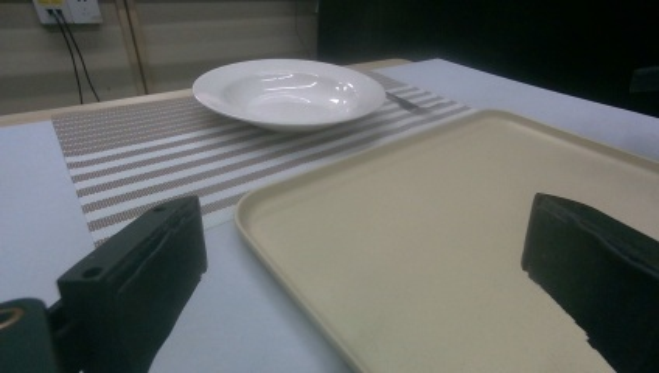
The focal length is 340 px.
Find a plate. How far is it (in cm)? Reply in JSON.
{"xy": [286, 95], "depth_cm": 43.4}
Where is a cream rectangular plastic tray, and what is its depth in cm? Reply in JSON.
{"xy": [386, 235], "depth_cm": 23.4}
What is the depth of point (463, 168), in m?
0.319
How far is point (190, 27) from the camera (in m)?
1.406
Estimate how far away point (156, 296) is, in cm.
6.8
